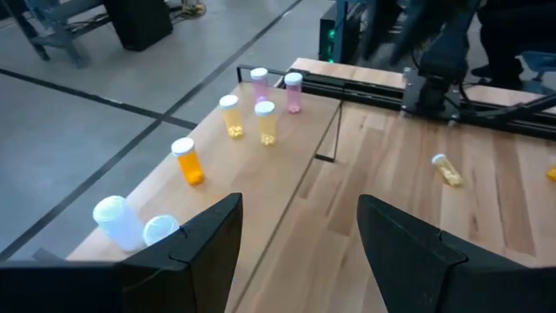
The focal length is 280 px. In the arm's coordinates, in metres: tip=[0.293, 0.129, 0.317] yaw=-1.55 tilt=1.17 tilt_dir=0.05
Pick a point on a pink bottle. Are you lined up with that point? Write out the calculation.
Pink bottle: pixel (294, 77)
Where the gripper would land if lowered straight down: below the picture
Error right in the picture ~ 0.003 m
Error up in the picture ~ 0.329 m
Picture right, in the arm's axes = (cos(yaw), sin(yaw)) = (cos(-1.55), sin(-1.55)) = (0.021, -1.000)
Picture up, in the arm's axes = (-sin(yaw), cos(yaw)) = (1.000, 0.021)
Move = error right * picture right + error up * picture up = 0.003 * (0.021, -1.000) + 0.329 * (1.000, 0.021) = (0.329, 0.004) m
Target = tip + move = (0.293, 0.129) + (0.329, 0.004) = (0.622, 0.133) m
Length of the move = sqrt(0.329**2 + 0.004**2) = 0.329 m
Lined up (within 0.02 m)? 0.329 >= 0.02, so no
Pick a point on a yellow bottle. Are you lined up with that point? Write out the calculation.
Yellow bottle: pixel (184, 151)
Where the gripper would land if lowered straight down: below the picture
Error right in the picture ~ -0.129 m
Error up in the picture ~ 0.177 m
Picture right, in the arm's axes = (cos(yaw), sin(yaw)) = (cos(-1.55), sin(-1.55)) = (0.021, -1.000)
Picture up, in the arm's axes = (-sin(yaw), cos(yaw)) = (1.000, 0.021)
Move = error right * picture right + error up * picture up = -0.129 * (0.021, -1.000) + 0.177 * (1.000, 0.021) = (0.174, 0.133) m
Target = tip + move = (0.293, 0.129) + (0.174, 0.133) = (0.467, 0.262) m
Length of the move = sqrt(0.174**2 + 0.133**2) = 0.219 m
Lined up (within 0.02 m)? 0.219 >= 0.02, so no
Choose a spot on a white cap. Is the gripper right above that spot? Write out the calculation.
White cap: pixel (162, 224)
Where the gripper would land if lowered straight down: below the picture
Error right in the picture ~ -0.127 m
Error up in the picture ~ 0.080 m
Picture right, in the arm's axes = (cos(yaw), sin(yaw)) = (cos(-1.55), sin(-1.55)) = (0.021, -1.000)
Picture up, in the arm's axes = (-sin(yaw), cos(yaw)) = (1.000, 0.021)
Move = error right * picture right + error up * picture up = -0.127 * (0.021, -1.000) + 0.080 * (1.000, 0.021) = (0.077, 0.129) m
Target = tip + move = (0.293, 0.129) + (0.077, 0.129) = (0.370, 0.258) m
Length of the move = sqrt(0.077**2 + 0.129**2) = 0.150 m
Lined up (within 0.02 m)? 0.150 >= 0.02, so no
